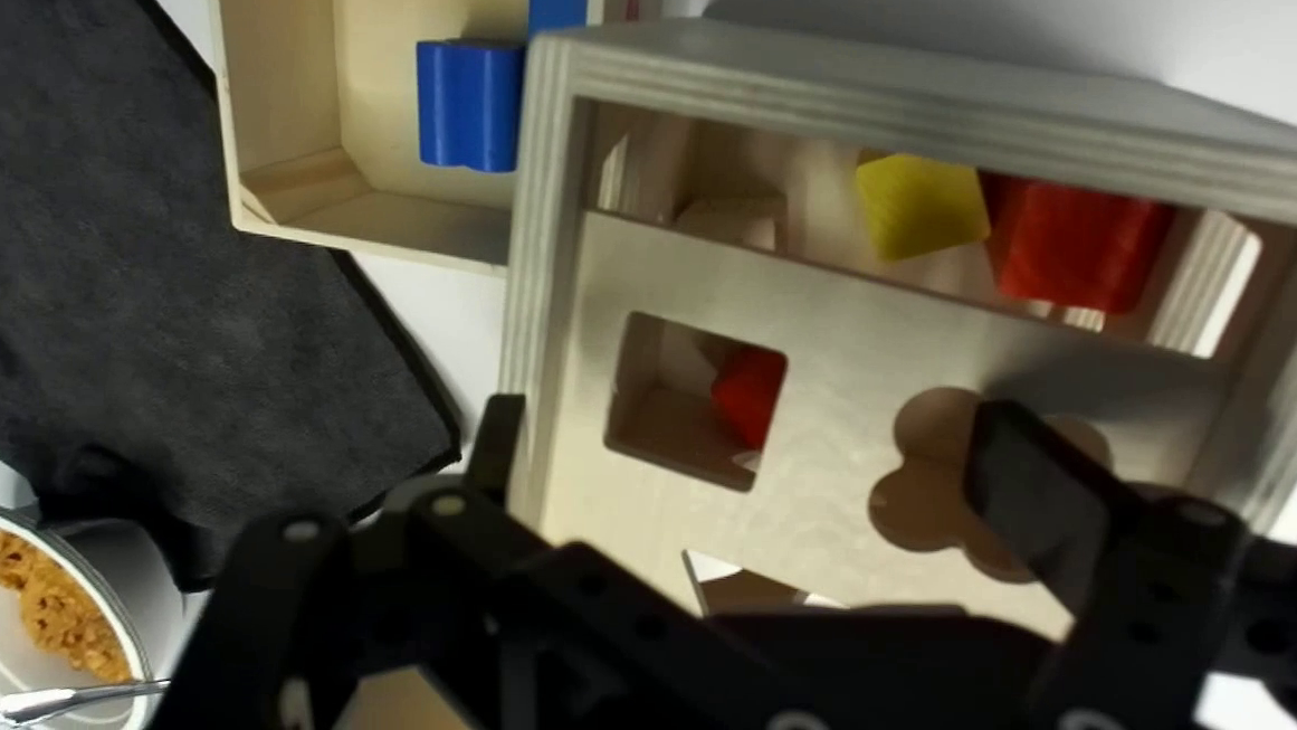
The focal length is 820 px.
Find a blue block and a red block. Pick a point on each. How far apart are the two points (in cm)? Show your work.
Blue block: at (470, 68), depth ≈ 27.0 cm
Red block: at (1076, 236), depth ≈ 20.3 cm
Offset in the image plane ≈ 17.2 cm
Depth offset = 27.0 - 20.3 = 6.7 cm
Straight-line distance = sqrt(offset in the image plane^2 + depth offset^2) = sqrt(17.2^2 + 6.7^2) = 18.5 cm
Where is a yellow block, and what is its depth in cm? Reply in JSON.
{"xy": [922, 197], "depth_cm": 22.7}
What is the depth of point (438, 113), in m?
0.28
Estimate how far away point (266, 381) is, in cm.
39.4
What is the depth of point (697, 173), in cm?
28.1
